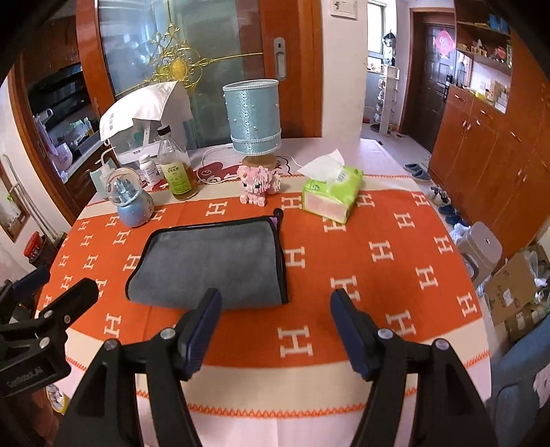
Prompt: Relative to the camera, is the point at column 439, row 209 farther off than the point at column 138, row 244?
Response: Yes

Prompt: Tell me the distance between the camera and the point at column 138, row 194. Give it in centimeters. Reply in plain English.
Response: I'd say 42.2cm.

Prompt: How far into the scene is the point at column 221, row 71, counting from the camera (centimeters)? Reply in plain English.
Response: That's 53.9cm.

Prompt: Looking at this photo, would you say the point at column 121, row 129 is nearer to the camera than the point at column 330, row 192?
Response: No

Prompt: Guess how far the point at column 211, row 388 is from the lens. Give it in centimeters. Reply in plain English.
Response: Close to 23.3cm.

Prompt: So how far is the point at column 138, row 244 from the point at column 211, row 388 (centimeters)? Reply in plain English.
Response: ~35.7cm

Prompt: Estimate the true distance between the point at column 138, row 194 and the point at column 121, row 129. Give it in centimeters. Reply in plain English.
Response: About 27.5cm.

